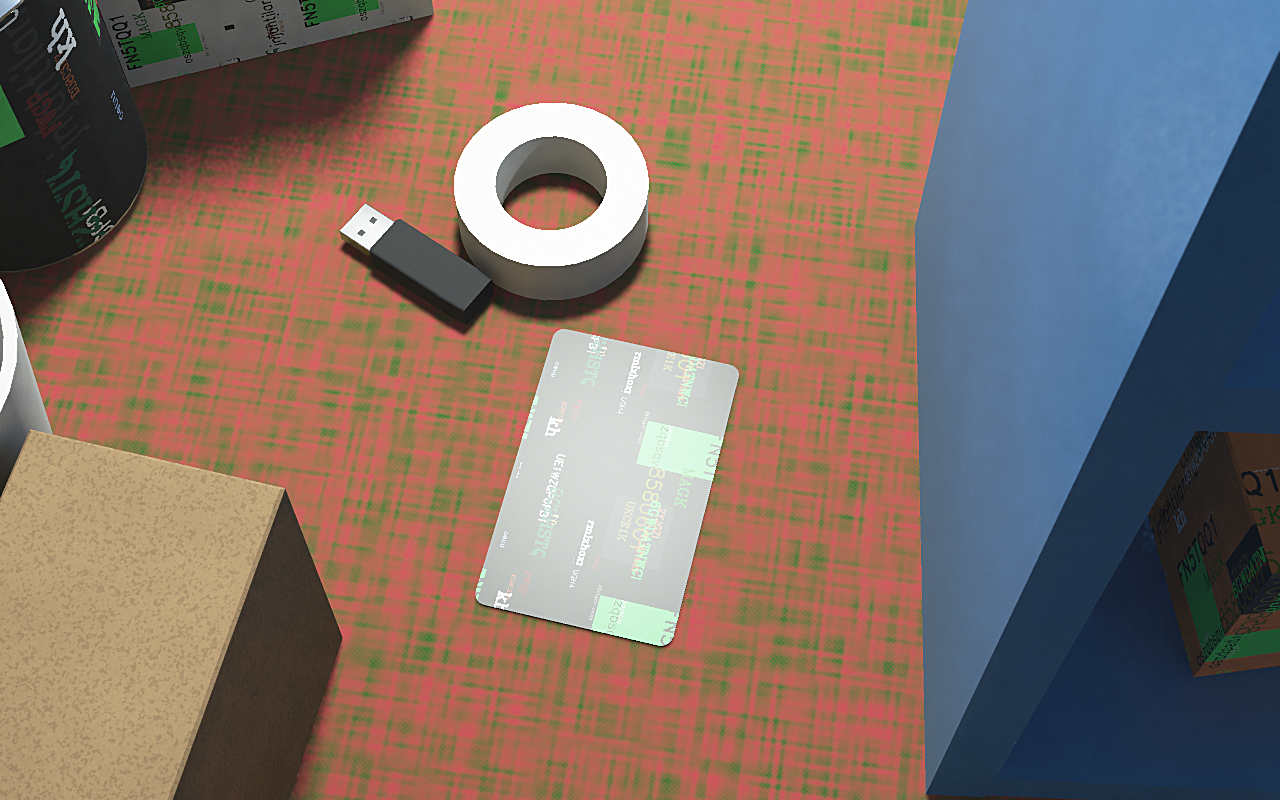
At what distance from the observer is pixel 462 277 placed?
558 mm

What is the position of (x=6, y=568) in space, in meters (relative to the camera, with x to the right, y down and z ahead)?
(-0.136, 0.036, 0.424)

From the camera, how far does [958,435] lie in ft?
1.537

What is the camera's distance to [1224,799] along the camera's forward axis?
1.618 feet

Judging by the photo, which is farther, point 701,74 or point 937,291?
point 701,74

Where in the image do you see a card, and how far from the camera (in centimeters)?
(609, 488), 53.7 centimeters

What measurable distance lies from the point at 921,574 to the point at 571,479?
98 millimetres

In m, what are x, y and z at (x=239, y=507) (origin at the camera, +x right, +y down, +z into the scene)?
(-0.088, 0.023, 0.430)

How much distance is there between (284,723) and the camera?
0.477 metres

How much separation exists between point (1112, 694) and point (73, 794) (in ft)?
0.831

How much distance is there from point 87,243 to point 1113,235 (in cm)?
34.8

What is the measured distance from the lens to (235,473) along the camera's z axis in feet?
1.772

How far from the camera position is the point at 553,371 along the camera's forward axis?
55.4 centimetres

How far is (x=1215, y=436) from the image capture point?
460 millimetres

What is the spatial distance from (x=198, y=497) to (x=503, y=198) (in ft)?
0.582

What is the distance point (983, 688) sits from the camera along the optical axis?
425mm

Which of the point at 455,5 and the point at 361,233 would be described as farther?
the point at 455,5

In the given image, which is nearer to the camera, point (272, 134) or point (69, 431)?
point (69, 431)
